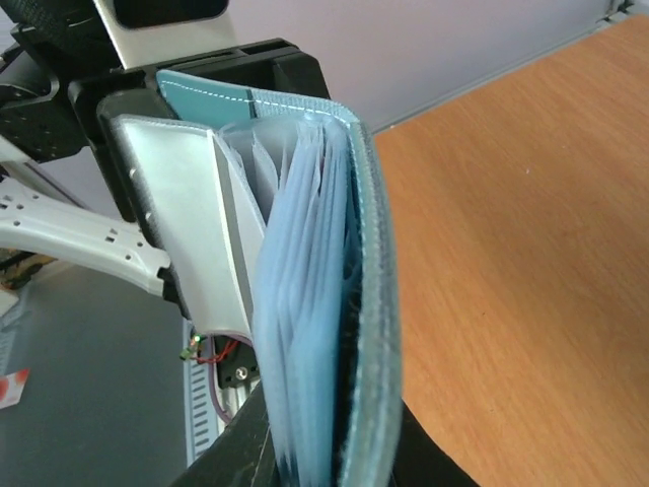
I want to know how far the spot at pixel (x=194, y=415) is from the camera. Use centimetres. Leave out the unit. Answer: 48.6
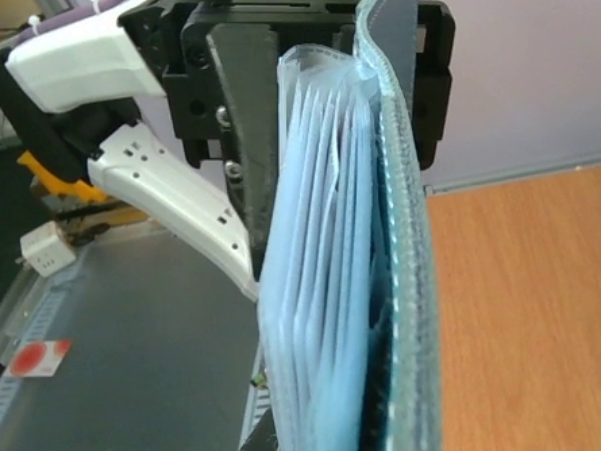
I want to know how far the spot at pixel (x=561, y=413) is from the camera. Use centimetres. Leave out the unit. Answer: 45.0
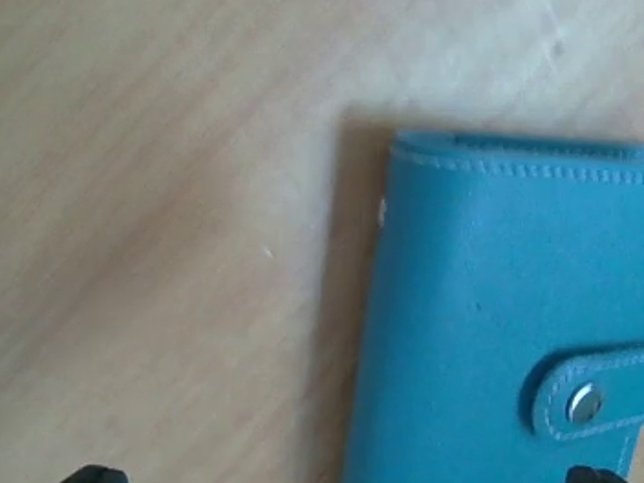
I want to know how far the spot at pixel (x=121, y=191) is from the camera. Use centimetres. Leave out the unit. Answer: 13.0
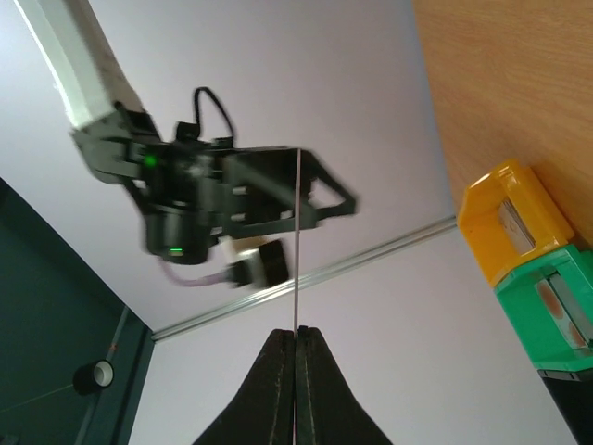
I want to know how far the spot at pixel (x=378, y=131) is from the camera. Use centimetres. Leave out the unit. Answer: 78.5
